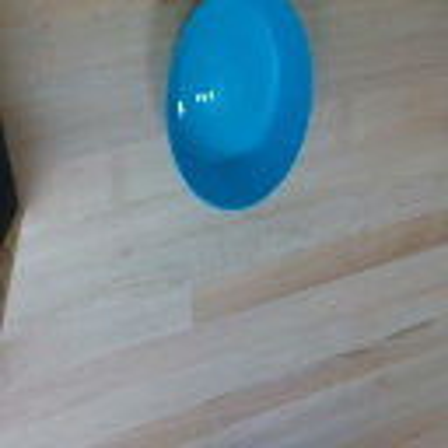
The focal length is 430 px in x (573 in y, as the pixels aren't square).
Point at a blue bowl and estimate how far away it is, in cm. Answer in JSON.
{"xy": [239, 99], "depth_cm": 33.8}
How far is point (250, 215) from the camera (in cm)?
37.3
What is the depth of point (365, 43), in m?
0.358
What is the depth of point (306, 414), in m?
0.474
